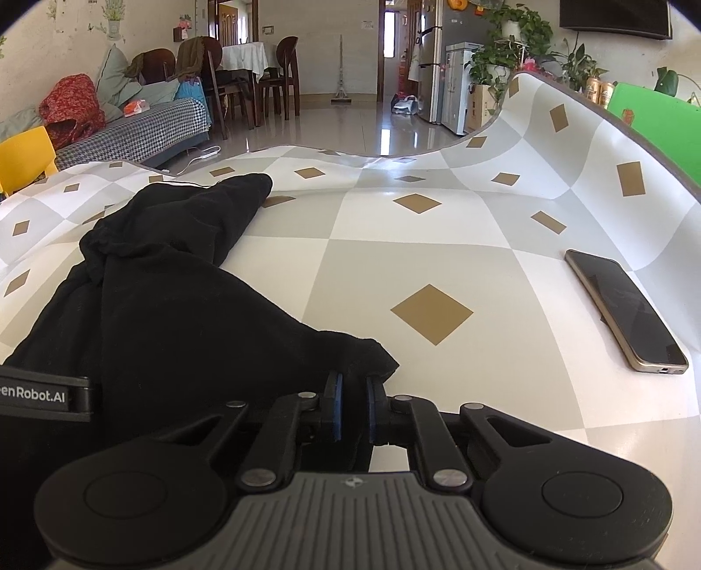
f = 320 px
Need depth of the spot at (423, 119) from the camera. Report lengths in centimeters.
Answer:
279.6
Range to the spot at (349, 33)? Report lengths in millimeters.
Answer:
3438
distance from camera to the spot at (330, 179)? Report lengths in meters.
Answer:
0.522
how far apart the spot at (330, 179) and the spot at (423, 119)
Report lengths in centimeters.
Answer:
288.1
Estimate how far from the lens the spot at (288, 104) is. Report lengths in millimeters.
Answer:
2788
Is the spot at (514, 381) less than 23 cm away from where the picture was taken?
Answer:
Yep.
